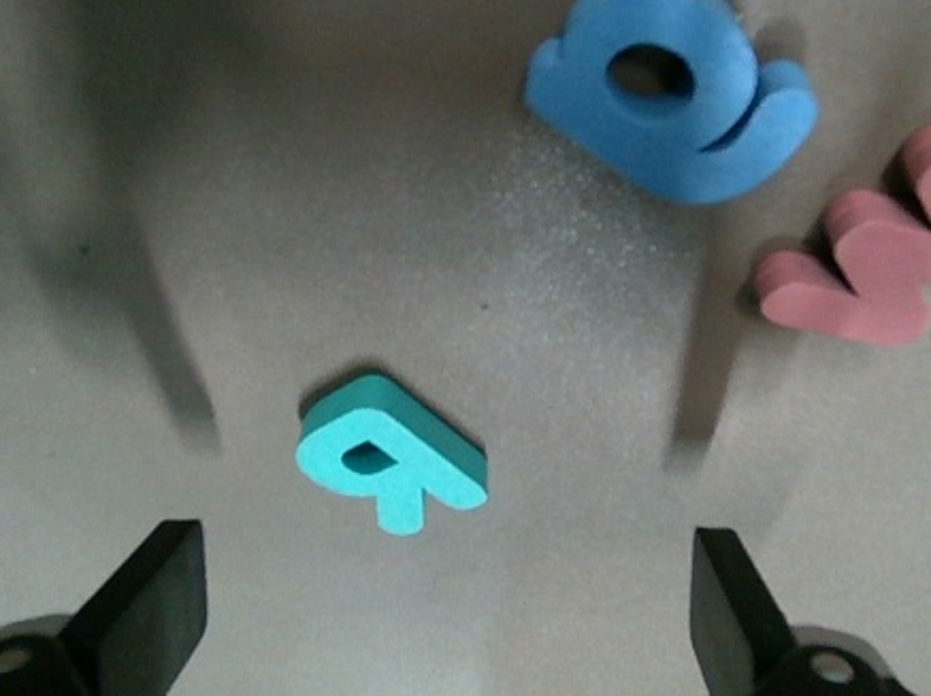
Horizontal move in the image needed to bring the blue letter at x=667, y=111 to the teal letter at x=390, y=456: left.
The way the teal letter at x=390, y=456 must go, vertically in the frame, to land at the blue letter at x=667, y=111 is up.
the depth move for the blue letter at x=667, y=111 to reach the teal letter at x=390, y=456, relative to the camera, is farther
